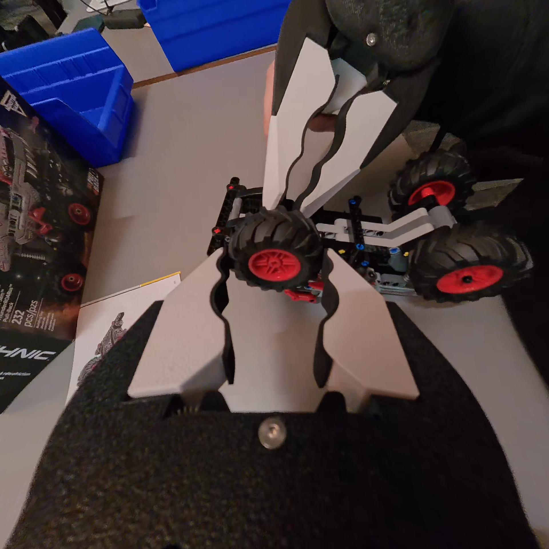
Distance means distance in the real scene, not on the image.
Pixel [311, 324] and pixel [186, 330] sit about 0.16m from each other.
Between the grey table at [190, 148] and pixel [2, 495], the distance is 0.44m.
The camera sees pixel [2, 495] at a depth of 0.20m.
The depth of pixel [186, 330] is 0.08m.
